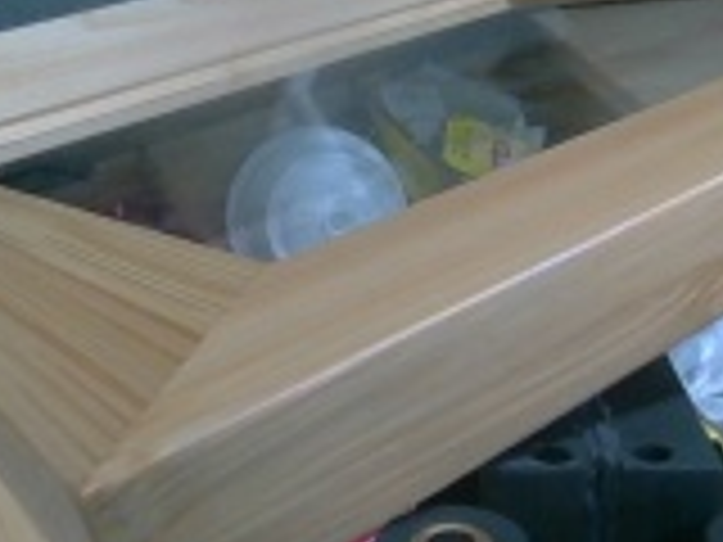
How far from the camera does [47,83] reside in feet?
1.34

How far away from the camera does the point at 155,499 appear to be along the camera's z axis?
0.07 metres

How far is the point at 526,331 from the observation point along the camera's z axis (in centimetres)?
7.9

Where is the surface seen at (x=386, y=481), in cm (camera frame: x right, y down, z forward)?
(0.2, 1.6, 7.5)

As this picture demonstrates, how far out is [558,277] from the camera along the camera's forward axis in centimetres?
7.9

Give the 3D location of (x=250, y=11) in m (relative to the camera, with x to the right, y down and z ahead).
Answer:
(-0.048, -0.117, 0.457)

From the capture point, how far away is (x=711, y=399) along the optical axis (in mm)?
238

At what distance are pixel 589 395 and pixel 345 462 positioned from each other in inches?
0.96

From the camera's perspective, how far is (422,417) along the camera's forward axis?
2.97 inches

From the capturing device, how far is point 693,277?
0.09 meters

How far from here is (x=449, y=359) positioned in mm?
76

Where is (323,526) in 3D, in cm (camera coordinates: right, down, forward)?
(-0.3, 1.9, 7.3)

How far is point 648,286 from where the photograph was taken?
8.5cm

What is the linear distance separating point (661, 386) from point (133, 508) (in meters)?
0.05
